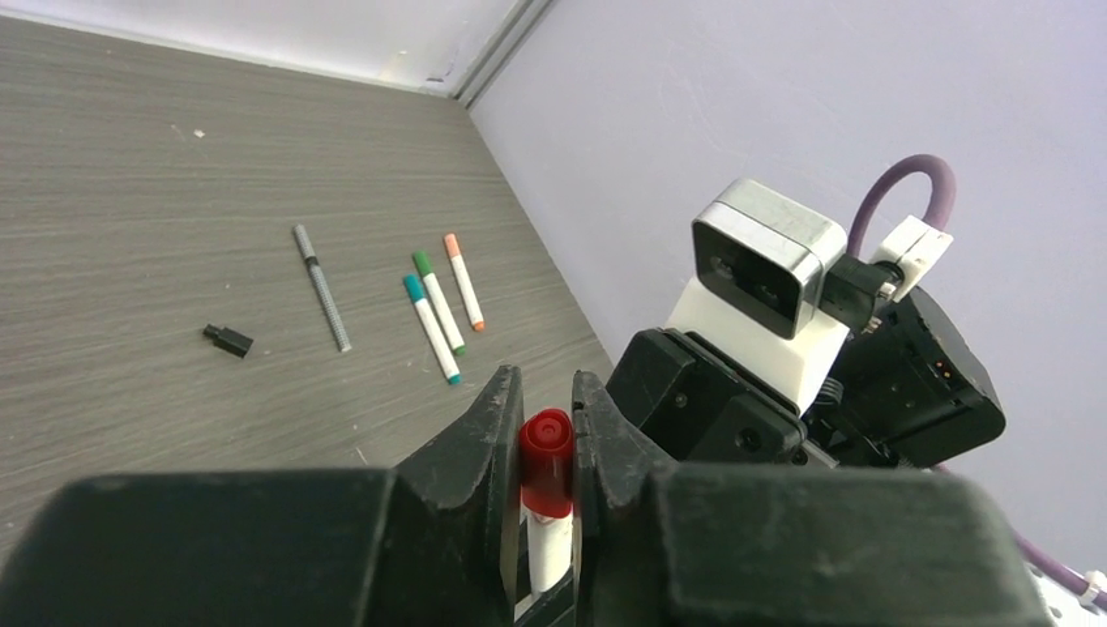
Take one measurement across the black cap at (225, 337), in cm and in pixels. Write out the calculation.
Actual size ≈ 3.4 cm
Endpoints: (205, 328), (248, 349)
Size in the image = sqrt((248 - 205)^2 + (349 - 328)^2) = 48 px
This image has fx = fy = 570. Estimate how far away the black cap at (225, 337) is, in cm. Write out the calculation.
Depth = focal length * actual size / size in the image = 570 * 3.4 / 48 = 40.4 cm
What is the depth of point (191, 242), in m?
0.449
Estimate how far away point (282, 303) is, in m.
0.476
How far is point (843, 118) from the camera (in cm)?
57.3
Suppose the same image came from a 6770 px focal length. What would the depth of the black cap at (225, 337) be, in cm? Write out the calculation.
Depth = focal length * actual size / size in the image = 6770 * 3.4 / 48 = 479.5 cm
